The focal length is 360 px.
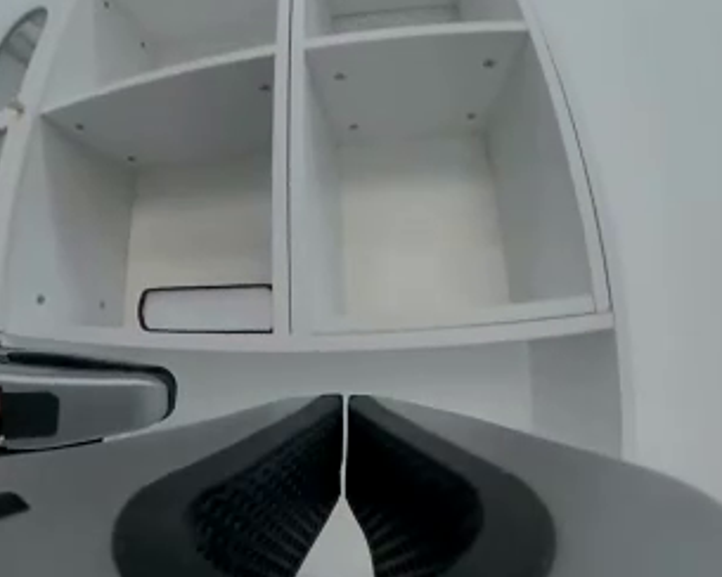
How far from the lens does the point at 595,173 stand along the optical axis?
0.297 metres

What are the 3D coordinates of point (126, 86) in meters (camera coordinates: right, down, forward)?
(-0.308, -0.253, 0.365)

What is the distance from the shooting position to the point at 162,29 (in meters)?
0.574

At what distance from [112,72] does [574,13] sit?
95.8 centimetres

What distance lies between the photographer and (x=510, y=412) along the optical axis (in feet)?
1.741

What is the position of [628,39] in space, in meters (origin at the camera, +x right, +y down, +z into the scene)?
(0.579, -0.506, 0.537)

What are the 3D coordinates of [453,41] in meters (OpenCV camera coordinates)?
(0.107, -0.275, 0.336)

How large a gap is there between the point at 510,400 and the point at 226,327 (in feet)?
1.414

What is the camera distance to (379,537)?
0.094m

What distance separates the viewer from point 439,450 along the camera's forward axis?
0.248ft

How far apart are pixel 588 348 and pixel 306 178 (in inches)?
13.56

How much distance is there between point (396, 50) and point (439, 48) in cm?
5.1

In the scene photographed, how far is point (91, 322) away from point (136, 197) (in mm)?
259

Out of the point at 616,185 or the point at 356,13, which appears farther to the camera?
the point at 356,13

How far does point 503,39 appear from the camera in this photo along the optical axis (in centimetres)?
33.0

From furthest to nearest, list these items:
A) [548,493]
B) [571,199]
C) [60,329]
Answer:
[60,329] → [571,199] → [548,493]

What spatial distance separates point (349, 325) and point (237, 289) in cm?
12.5

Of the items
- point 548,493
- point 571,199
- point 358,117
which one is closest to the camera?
point 548,493

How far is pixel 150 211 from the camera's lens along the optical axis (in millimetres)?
611

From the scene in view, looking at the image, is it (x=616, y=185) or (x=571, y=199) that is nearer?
(x=571, y=199)

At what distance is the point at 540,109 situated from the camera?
1.094 ft

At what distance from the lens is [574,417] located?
385 mm
